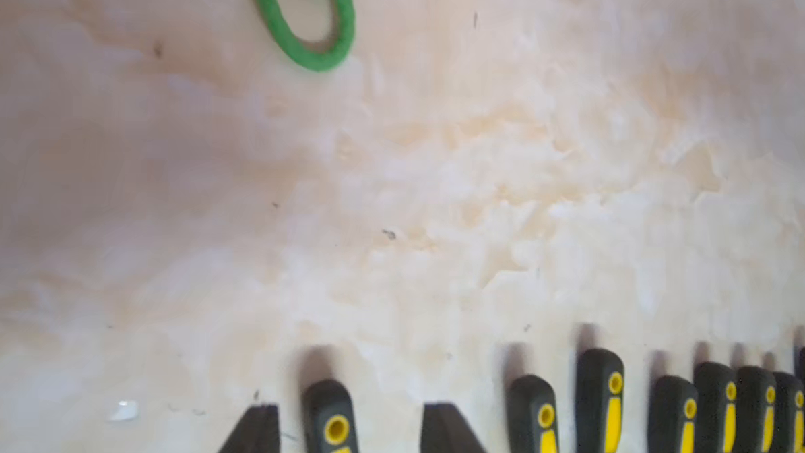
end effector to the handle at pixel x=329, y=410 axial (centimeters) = 4
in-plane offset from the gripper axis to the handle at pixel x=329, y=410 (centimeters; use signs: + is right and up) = (-1, -4)
